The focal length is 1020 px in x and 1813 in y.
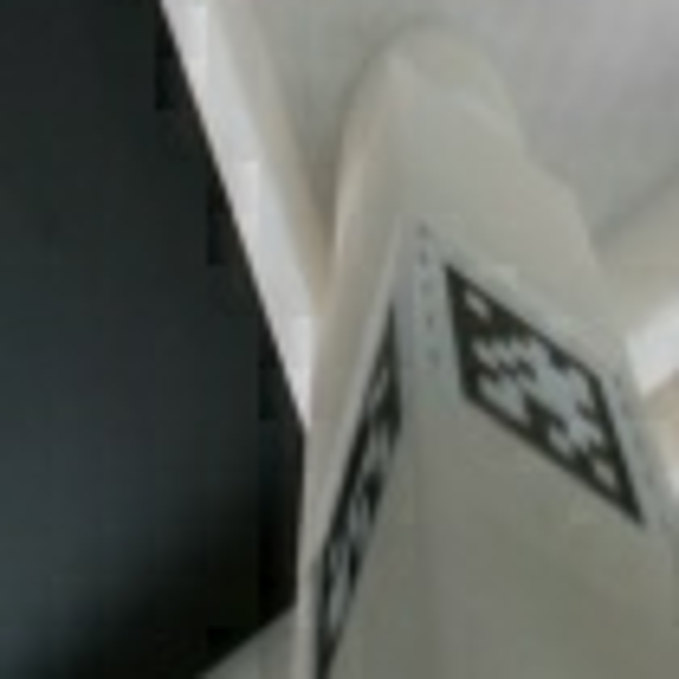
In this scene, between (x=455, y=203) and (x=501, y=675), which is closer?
(x=501, y=675)

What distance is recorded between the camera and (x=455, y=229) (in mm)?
118

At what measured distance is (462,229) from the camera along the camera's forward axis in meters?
0.119

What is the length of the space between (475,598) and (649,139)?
119 millimetres

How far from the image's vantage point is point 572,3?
171mm

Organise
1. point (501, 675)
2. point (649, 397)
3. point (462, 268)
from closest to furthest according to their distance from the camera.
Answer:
point (501, 675) → point (462, 268) → point (649, 397)

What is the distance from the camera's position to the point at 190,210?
18.4 centimetres

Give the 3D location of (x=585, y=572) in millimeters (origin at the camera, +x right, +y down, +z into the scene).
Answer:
(19, 10, 80)

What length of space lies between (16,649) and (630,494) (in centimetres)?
14.5

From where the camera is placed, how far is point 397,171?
12.5cm

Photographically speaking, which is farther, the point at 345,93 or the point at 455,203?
the point at 345,93

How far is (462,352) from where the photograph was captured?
0.096 meters

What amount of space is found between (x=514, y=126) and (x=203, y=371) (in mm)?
63

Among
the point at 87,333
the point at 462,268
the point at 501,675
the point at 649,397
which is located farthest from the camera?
the point at 87,333

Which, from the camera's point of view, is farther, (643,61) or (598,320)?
(643,61)

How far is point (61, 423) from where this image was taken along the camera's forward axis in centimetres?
19.4

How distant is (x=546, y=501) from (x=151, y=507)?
0.125 metres

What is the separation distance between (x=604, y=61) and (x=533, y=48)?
0.013 meters

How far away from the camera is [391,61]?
0.161 metres

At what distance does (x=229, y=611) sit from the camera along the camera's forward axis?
0.202m

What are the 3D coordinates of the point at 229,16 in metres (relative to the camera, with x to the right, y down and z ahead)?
(-0.016, -0.027, 0.153)

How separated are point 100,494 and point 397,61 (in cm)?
7.7

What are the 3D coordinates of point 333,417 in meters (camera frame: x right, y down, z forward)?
(-0.001, 0.005, 0.114)
